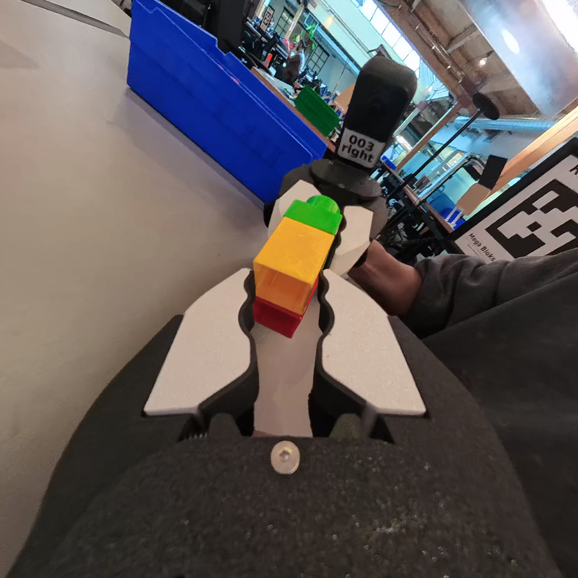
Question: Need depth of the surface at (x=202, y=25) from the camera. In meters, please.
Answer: Depth: 2.766 meters.

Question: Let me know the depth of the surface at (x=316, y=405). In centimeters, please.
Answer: 20.8 centimeters.

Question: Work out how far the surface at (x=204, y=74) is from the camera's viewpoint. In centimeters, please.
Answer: Approximately 30.9 centimeters.

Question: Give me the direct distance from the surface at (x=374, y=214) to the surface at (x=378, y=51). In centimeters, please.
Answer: About 236.7 centimeters.

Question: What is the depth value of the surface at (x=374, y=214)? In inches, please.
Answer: I'd estimate 8.4 inches.

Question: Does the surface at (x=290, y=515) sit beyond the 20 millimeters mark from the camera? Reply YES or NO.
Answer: YES.

